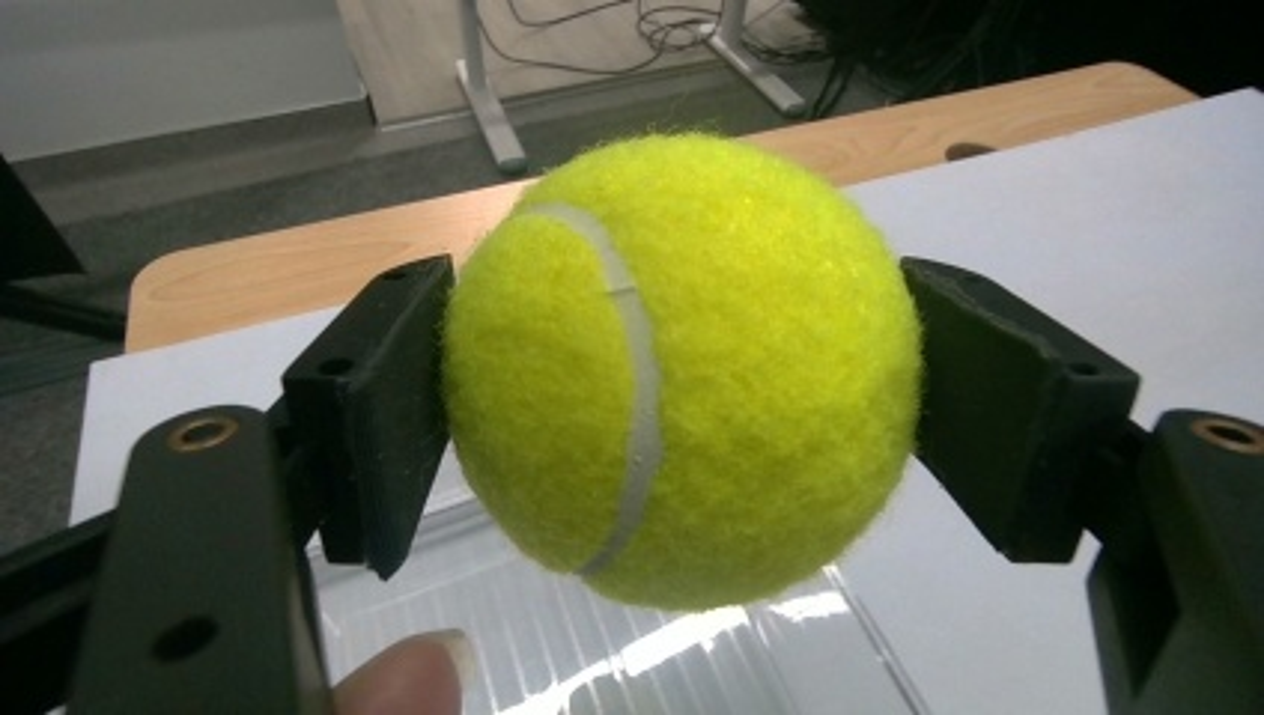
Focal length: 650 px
depth of the yellow-green tennis ball
(Unit: cm) Close to 8.1 cm.
Could you tell me the width of the yellow-green tennis ball, in cm? I'd put it at 7.0 cm.
